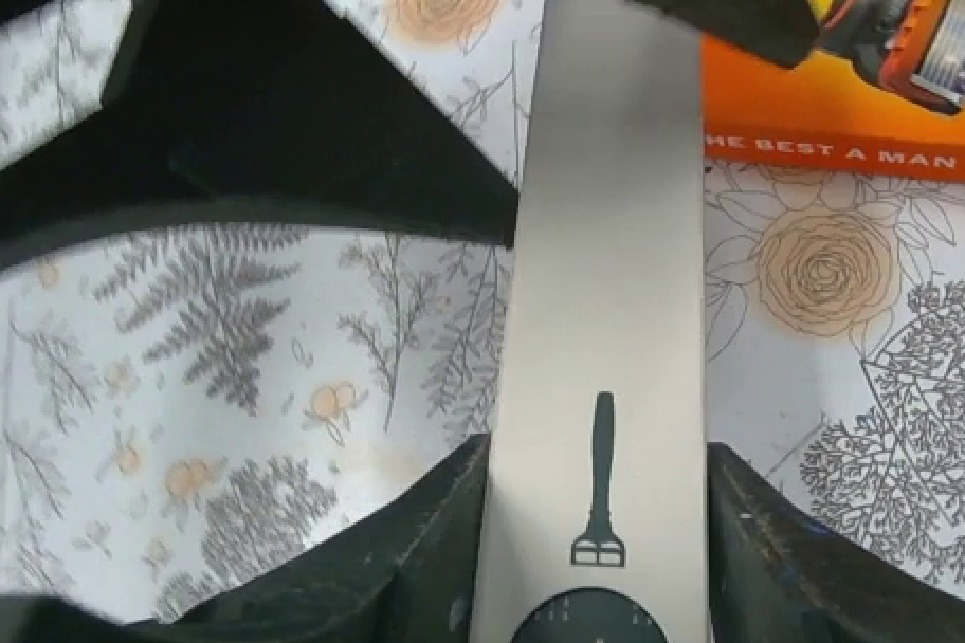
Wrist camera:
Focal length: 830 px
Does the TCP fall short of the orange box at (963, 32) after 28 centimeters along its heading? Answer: no
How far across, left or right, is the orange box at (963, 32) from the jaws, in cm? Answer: right 9.7
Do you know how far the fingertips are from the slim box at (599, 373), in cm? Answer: 2.3
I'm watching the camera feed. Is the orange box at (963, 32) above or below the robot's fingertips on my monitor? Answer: above
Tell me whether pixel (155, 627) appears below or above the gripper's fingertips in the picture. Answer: below
